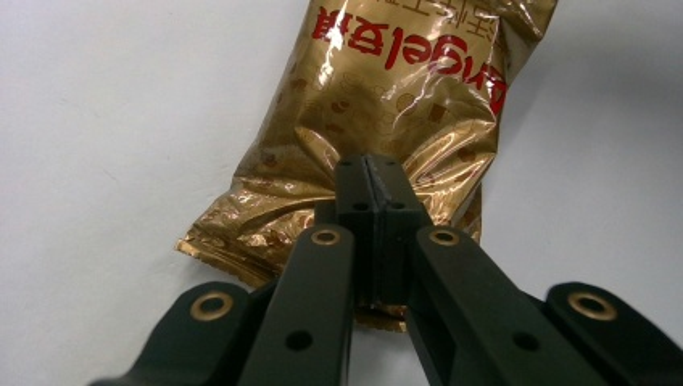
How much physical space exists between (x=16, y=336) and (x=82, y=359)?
20mm

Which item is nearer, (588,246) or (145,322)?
(145,322)

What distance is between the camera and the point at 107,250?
0.11 m

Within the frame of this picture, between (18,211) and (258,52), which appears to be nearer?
(18,211)

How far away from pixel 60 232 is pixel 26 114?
0.06m

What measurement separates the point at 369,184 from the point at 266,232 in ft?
0.11

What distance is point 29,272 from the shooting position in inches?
4.23

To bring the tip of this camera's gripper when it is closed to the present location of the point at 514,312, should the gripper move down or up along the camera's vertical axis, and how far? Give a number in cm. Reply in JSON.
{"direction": "down", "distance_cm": 1.7}

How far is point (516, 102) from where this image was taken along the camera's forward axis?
17.5cm

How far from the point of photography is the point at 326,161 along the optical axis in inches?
4.29

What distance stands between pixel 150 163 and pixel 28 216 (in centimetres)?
4.1

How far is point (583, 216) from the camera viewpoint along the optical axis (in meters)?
0.14

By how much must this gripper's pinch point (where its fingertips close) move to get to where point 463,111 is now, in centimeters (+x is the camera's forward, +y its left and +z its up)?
(0.7, -3.1, 3.0)

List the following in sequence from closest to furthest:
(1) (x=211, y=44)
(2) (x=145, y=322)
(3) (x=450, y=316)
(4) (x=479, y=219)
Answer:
(3) (x=450, y=316), (2) (x=145, y=322), (4) (x=479, y=219), (1) (x=211, y=44)

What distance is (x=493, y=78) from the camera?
123mm

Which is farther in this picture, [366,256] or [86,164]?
[86,164]

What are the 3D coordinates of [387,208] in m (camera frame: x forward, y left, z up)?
(0.080, -0.010, -0.003)

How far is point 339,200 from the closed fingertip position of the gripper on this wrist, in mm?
28

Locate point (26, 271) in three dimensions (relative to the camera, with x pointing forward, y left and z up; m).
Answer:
(0.108, 0.098, -0.024)

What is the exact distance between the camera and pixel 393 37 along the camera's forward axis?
120mm

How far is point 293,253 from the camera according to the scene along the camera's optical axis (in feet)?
0.23

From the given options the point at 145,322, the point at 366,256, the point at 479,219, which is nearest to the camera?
the point at 366,256

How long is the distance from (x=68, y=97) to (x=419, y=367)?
0.17 m

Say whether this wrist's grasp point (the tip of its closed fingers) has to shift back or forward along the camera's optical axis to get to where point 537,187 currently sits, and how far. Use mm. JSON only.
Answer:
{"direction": "forward", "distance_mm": 35}

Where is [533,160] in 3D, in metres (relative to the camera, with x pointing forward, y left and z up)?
(0.155, -0.086, 0.015)

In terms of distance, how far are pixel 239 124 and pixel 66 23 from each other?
111 mm

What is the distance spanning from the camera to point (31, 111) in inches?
5.56
